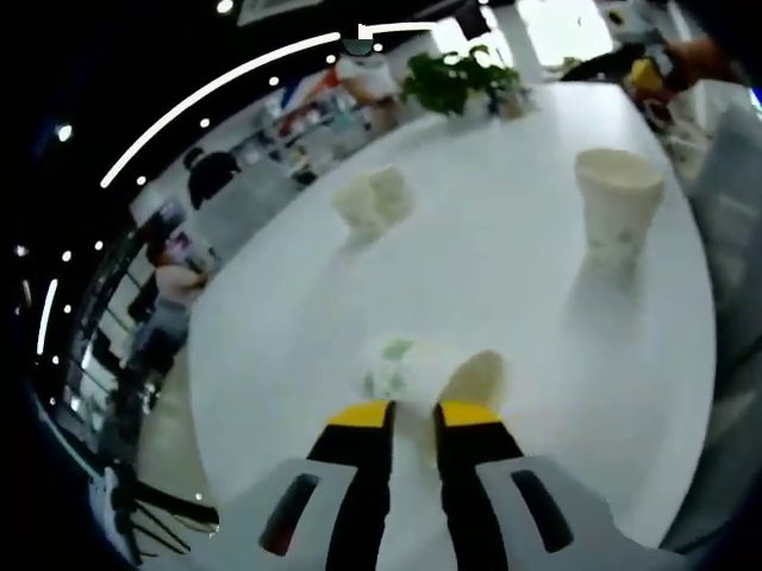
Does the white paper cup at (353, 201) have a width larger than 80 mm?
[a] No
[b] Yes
[a] No
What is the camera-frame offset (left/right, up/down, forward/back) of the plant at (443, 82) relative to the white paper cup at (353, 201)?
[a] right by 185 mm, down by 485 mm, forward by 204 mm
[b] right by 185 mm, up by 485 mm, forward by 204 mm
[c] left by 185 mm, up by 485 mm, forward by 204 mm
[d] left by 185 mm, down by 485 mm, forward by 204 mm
[b] right by 185 mm, up by 485 mm, forward by 204 mm
